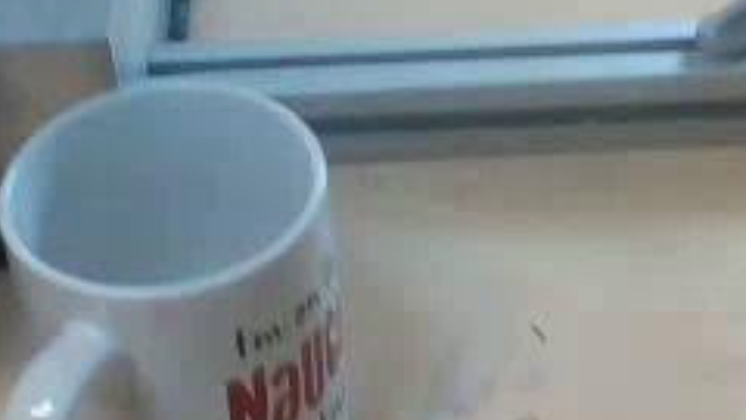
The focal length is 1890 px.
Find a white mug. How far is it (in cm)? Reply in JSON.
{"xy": [166, 231], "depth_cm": 51.4}
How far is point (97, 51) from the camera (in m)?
0.539
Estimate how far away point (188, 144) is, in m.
0.499
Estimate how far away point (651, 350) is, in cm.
54.3
